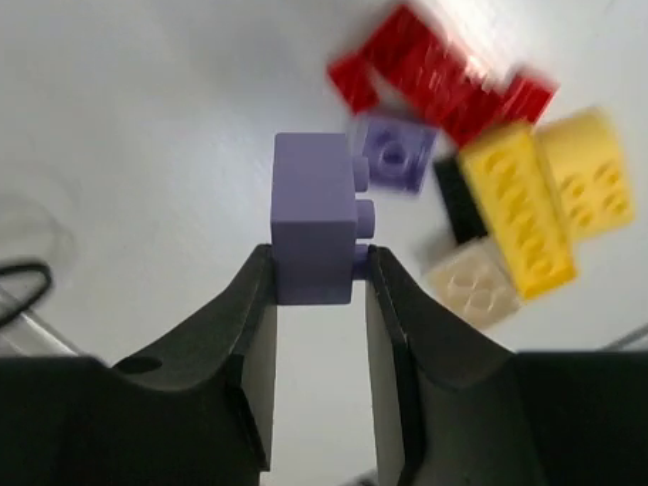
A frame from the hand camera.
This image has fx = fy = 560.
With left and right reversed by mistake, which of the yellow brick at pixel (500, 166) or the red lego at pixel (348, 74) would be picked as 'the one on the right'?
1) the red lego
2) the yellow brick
1
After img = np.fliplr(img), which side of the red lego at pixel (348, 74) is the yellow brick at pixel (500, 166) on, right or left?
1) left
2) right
1
